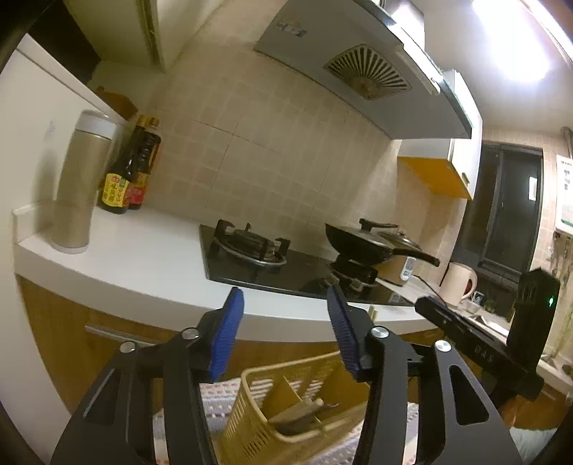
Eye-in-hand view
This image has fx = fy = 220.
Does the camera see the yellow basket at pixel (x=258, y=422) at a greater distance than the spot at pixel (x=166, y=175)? no
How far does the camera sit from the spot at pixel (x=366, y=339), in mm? From the lens, the spot at pixel (x=366, y=339) is about 78 millimetres away.
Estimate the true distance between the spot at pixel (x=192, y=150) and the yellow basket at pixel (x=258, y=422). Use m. As the crow flies, the spot at pixel (x=192, y=150) to the yellow basket at pixel (x=258, y=422) is 0.806 metres.
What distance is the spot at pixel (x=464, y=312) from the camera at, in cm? The camera is separated from the spot at pixel (x=464, y=312) by 84.9 centimetres.
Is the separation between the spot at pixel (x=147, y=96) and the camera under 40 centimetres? no
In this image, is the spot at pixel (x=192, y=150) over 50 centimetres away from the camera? yes
